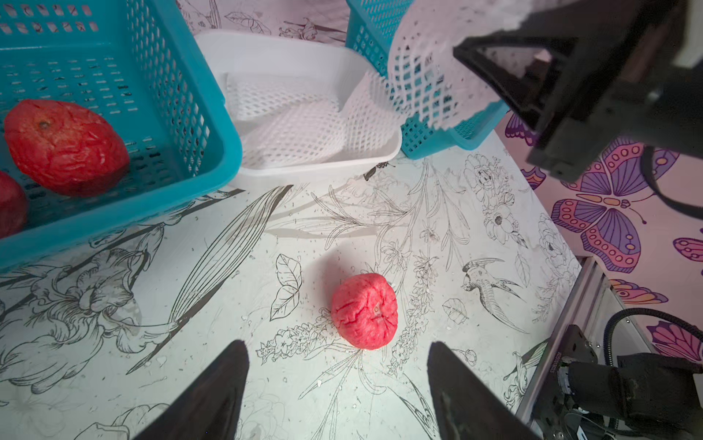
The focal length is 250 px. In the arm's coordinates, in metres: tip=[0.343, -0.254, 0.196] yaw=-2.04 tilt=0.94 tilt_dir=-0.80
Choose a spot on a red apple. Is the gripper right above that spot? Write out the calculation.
Red apple: at (67, 149)
Going straight down, the gripper lands at: (266, 339)
Gap right in the image ≈ -0.166 m
Gap up in the image ≈ 0.121 m
Image right, in the arm's axes = (cos(yaw), sin(yaw)) = (cos(-2.04), sin(-2.04)) = (-0.452, -0.892)
Image up, in the arm's axes = (-sin(yaw), cos(yaw)) = (0.892, -0.452)
Move = gap right × image right + gap up × image up = -0.166 × (-0.452, -0.892) + 0.121 × (0.892, -0.452) = (0.183, 0.093) m
New position = tip + move = (0.343, -0.254) + (0.183, 0.093) = (0.526, -0.161) m
Distance to move = √(0.183² + 0.093²) = 0.205 m
Lined up (within 0.02 m)? 0.205 ≥ 0.02, so no
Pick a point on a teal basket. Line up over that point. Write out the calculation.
Teal basket: at (108, 55)
Going straight down, the gripper lands at: (266, 339)
Gap right in the image ≈ -0.197 m
Gap up in the image ≈ 0.260 m
Image right, in the arm's axes = (cos(yaw), sin(yaw)) = (cos(-2.04), sin(-2.04)) = (-0.452, -0.892)
Image up, in the arm's axes = (-sin(yaw), cos(yaw)) = (0.892, -0.452)
Move = gap right × image right + gap up × image up = -0.197 × (-0.452, -0.892) + 0.260 × (0.892, -0.452) = (0.321, 0.058) m
New position = tip + move = (0.343, -0.254) + (0.321, 0.058) = (0.664, -0.196) m
Distance to move = √(0.321² + 0.058²) = 0.326 m
Lined up already (within 0.02 m)? 0.326 ≥ 0.02, so no
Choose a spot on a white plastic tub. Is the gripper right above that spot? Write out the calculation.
White plastic tub: at (235, 52)
Going straight down, the gripper lands at: (266, 339)
Gap right in the image ≈ -0.074 m
Gap up in the image ≈ 0.273 m
Image right, in the arm's axes = (cos(yaw), sin(yaw)) = (cos(-2.04), sin(-2.04)) = (-0.452, -0.892)
Image up, in the arm's axes = (-sin(yaw), cos(yaw)) = (0.892, -0.452)
Move = gap right × image right + gap up × image up = -0.074 × (-0.452, -0.892) + 0.273 × (0.892, -0.452) = (0.277, -0.057) m
New position = tip + move = (0.343, -0.254) + (0.277, -0.057) = (0.620, -0.311) m
Distance to move = √(0.277² + (-0.057)²) = 0.283 m
Lined up (within 0.02 m)? 0.283 ≥ 0.02, so no
